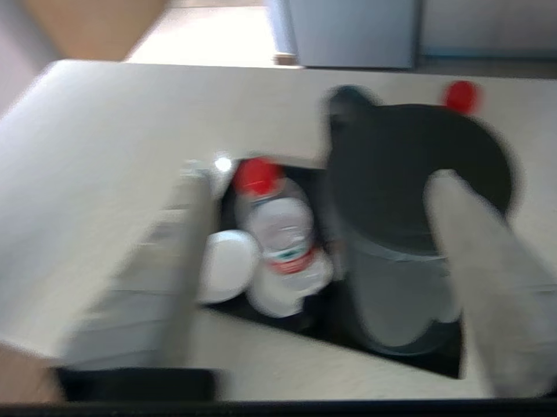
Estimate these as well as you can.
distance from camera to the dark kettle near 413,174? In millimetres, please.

approximately 221mm

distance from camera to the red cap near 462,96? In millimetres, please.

approximately 540mm

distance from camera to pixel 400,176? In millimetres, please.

approximately 222mm

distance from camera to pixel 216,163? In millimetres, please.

approximately 591mm

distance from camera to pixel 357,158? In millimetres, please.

approximately 235mm

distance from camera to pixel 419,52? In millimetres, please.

approximately 1745mm

